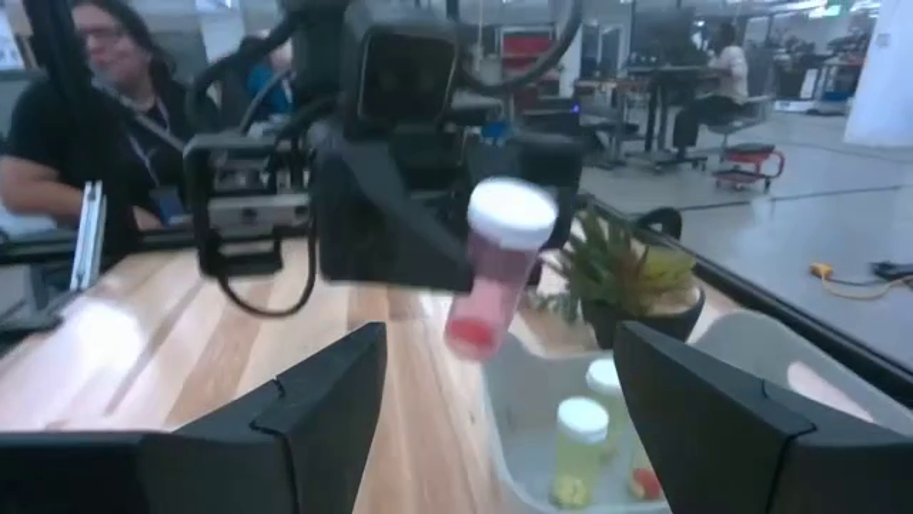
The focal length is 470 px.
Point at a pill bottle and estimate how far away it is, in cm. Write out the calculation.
Location: (581, 413)
Endpoints: (557, 451), (600, 455)
Size in the image = sqrt((600 - 557)^2 + (455 - 451)^2) = 43 px
Physical size: about 2.3 cm
Depth = focal length * physical size / size in the image = 470 * 2.3 / 43 = 25.1 cm
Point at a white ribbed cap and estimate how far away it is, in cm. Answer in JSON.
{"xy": [604, 383], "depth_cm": 28.0}
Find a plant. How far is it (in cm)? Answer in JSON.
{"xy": [619, 271], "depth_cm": 36.7}
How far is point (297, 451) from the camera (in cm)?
6.2
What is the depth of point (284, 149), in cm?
19.4
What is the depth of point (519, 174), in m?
0.232
